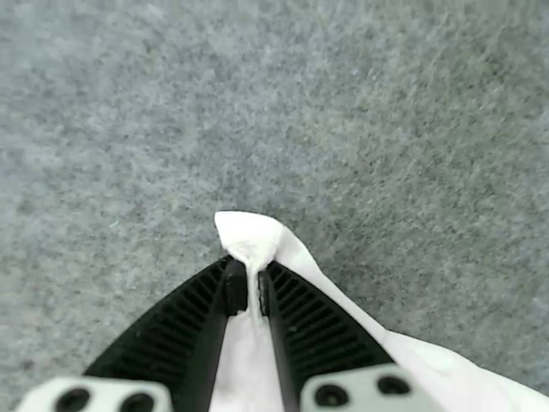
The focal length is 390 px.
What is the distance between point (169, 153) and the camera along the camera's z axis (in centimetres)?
11.0

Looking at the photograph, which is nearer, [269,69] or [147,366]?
[147,366]

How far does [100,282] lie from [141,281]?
0.012 m

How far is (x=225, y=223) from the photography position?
11.7 cm

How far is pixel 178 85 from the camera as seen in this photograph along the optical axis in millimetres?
107

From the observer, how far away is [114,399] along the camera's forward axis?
6.7cm

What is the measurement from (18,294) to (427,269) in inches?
4.99

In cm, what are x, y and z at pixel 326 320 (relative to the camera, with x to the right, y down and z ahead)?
(1.5, 2.8, 9.2)

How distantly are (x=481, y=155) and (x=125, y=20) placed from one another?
0.110m

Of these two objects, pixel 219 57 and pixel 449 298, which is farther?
pixel 449 298

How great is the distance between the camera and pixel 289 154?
0.115 m

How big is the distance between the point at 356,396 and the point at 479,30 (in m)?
0.105

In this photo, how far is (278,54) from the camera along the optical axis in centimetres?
10.8

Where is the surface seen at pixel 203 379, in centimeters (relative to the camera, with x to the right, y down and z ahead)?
(-1.3, 3.9, 8.6)

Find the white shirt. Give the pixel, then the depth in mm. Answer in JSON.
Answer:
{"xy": [247, 236], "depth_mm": 118}

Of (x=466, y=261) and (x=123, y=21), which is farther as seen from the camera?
(x=466, y=261)

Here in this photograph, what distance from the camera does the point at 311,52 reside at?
10.9 centimetres

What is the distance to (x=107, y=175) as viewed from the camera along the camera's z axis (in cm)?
11.0
